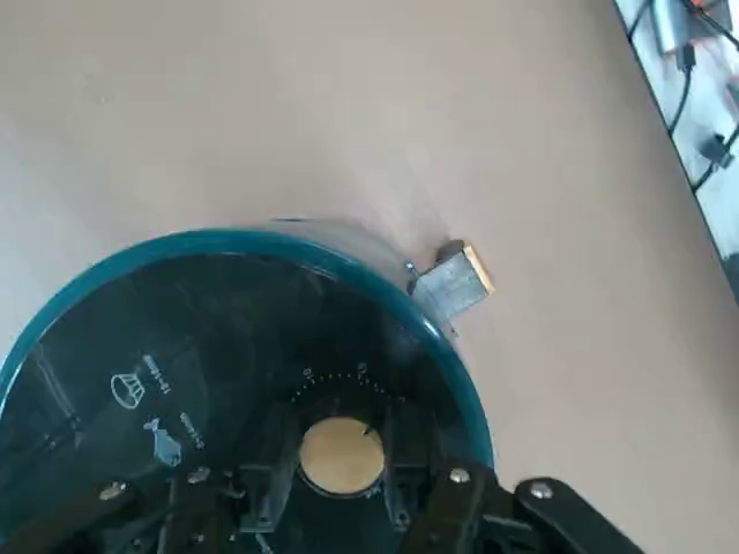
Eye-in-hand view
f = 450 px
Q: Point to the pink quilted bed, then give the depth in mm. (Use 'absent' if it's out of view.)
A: absent
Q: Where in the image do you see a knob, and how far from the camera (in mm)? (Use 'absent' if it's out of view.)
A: column 343, row 461, 154 mm
